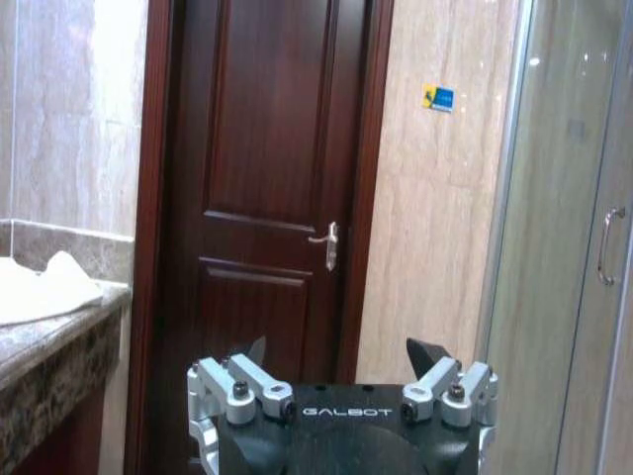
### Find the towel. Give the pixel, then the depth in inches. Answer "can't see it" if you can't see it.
<41, 287>, 32.4 in

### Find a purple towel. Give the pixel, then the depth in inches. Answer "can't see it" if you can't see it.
can't see it

